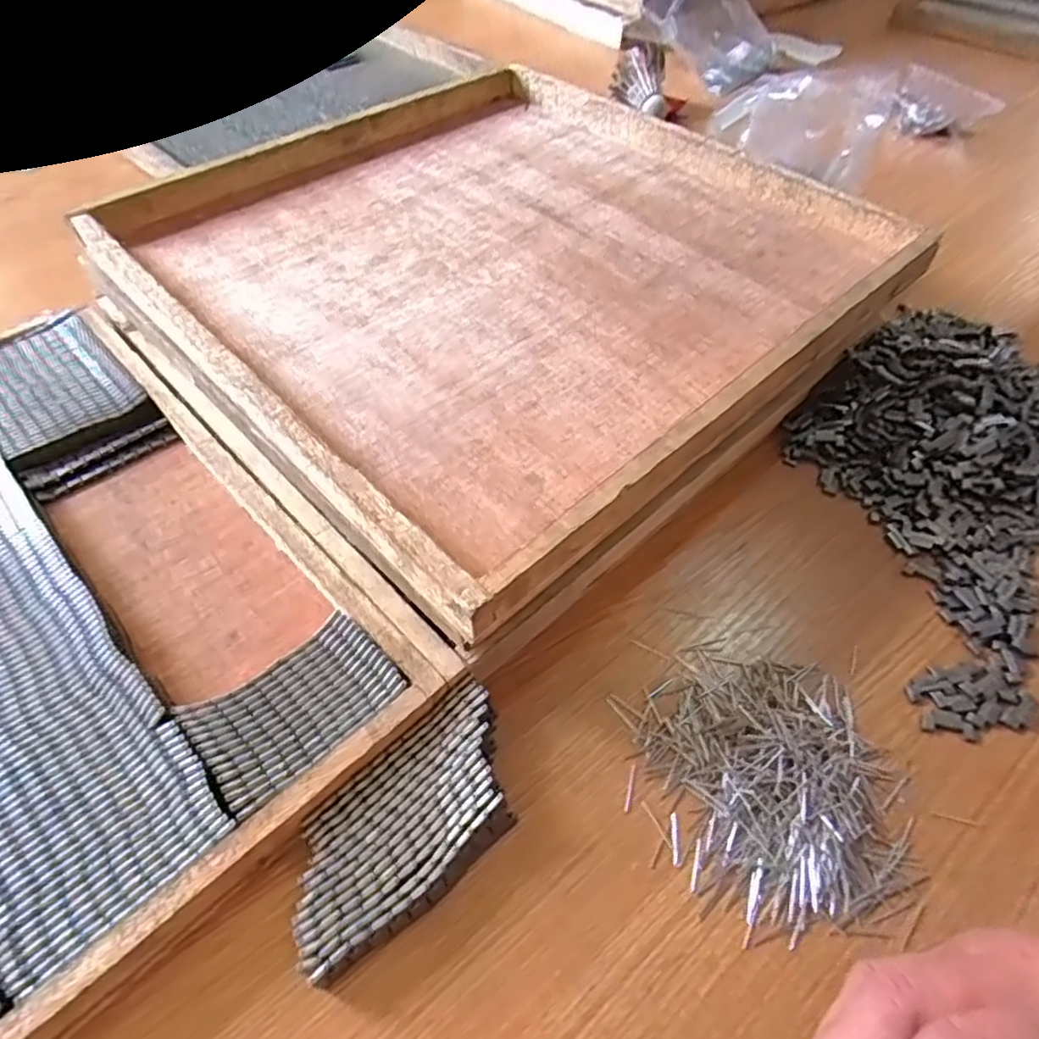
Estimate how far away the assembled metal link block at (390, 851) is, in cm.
26.5
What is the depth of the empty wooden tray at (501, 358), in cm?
41.5
